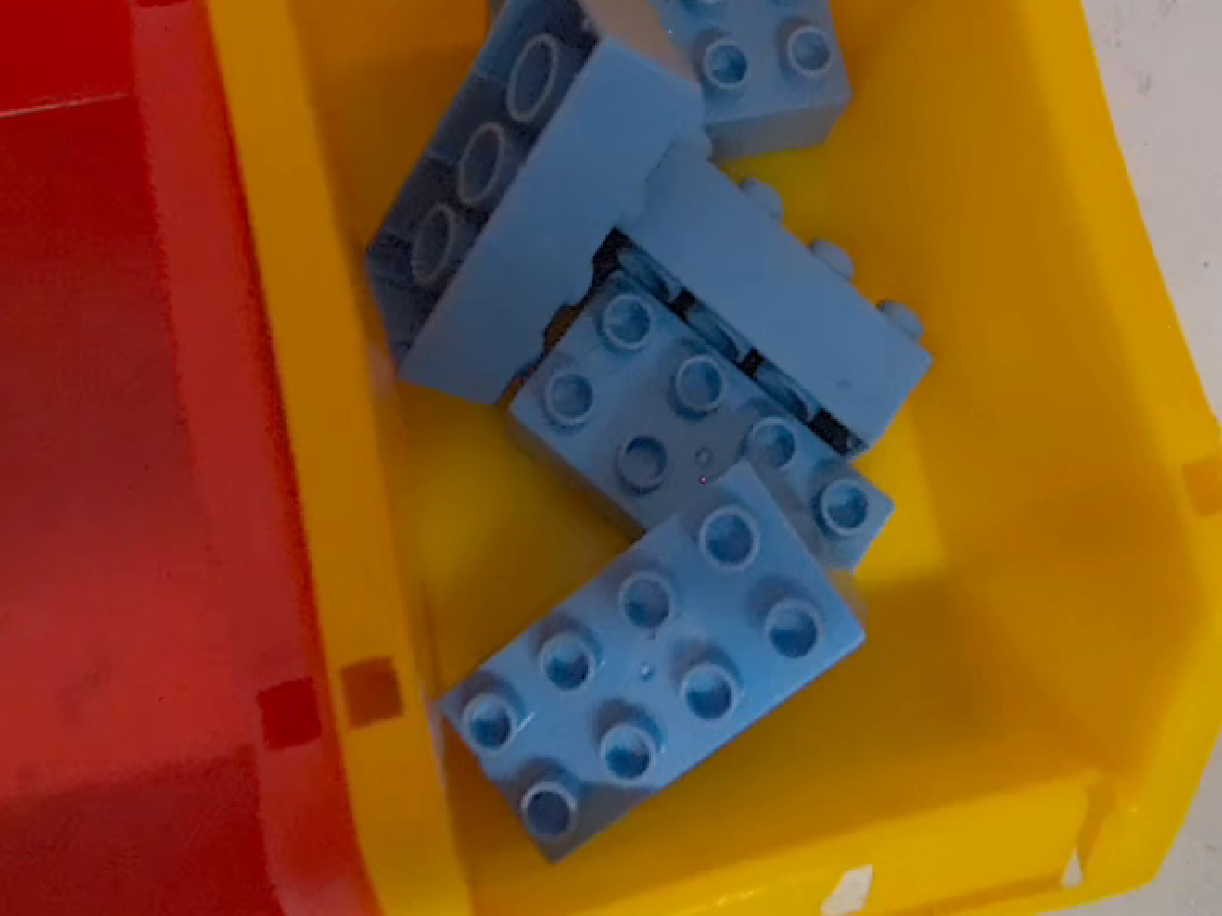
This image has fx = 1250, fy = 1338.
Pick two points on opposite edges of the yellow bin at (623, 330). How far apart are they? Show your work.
True size ≈ 11.7 cm
Edge pixels: (287, 393), (1143, 233)
Size in the image = √((1143 - 287)² + (393 - 233)²) = 871 px
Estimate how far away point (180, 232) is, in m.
0.154
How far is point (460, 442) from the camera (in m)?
0.228
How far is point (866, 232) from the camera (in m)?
0.243
